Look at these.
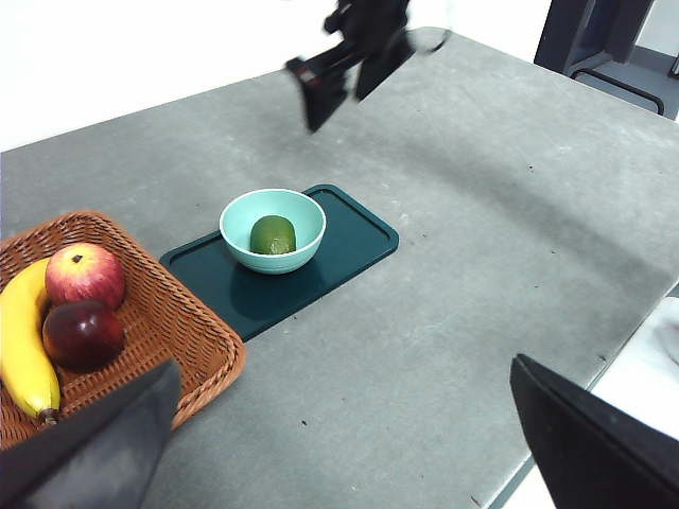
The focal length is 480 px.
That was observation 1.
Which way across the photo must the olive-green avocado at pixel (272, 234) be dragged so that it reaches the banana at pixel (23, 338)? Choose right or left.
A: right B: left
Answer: B
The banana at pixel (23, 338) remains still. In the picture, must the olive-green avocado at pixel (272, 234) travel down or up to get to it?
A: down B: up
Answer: A
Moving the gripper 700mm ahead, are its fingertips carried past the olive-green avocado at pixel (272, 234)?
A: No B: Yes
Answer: B
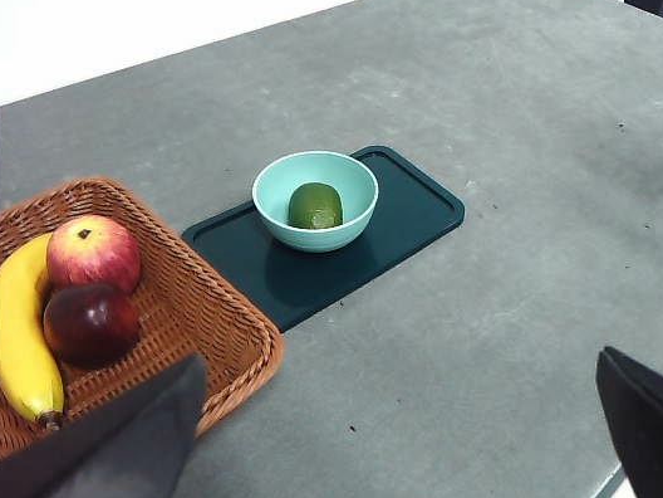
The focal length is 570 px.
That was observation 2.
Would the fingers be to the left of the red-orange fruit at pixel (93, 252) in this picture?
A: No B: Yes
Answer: A
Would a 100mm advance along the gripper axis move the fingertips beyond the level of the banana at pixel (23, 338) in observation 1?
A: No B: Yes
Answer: A
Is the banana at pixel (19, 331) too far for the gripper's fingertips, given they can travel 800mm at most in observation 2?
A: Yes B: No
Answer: B
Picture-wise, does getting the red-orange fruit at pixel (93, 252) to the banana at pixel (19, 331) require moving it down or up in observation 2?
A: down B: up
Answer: A
